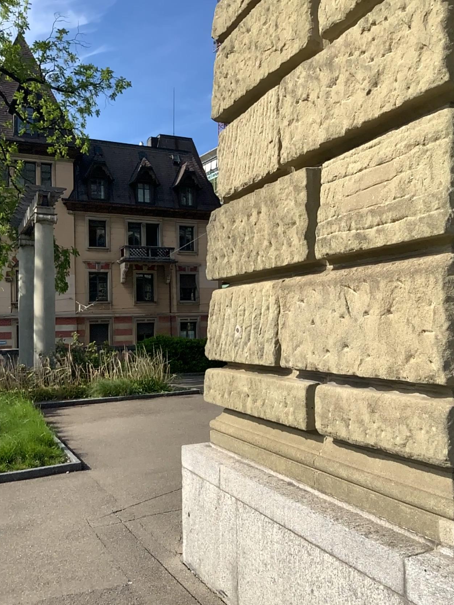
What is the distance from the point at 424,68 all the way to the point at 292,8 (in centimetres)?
104

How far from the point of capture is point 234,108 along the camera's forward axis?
3.56 meters

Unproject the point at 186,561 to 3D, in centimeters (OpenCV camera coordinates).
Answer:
(-25, 159, 357)

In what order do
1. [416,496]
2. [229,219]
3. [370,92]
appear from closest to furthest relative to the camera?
[416,496] → [370,92] → [229,219]

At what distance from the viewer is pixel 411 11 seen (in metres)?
2.09

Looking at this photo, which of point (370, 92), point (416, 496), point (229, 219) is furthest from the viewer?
point (229, 219)

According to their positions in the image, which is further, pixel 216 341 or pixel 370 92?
pixel 216 341

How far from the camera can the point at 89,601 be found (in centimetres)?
322

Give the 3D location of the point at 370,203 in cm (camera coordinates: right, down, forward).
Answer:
(57, -39, 230)

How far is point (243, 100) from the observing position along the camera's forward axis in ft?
11.3

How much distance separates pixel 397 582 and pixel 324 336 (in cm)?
100

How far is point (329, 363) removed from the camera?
247cm

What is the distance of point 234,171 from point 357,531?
2106 millimetres

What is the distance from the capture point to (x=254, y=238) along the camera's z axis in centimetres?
314

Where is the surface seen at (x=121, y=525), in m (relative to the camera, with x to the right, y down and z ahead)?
(-0.79, 1.68, 4.35)

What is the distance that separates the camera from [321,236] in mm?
2574

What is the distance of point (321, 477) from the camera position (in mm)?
2559

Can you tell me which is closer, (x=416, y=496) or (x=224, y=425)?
(x=416, y=496)

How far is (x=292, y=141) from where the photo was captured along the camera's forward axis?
2.81 meters

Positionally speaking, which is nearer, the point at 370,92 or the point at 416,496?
the point at 416,496

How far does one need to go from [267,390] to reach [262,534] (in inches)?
27.1

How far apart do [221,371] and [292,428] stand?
771 millimetres

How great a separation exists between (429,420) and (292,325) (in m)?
0.91
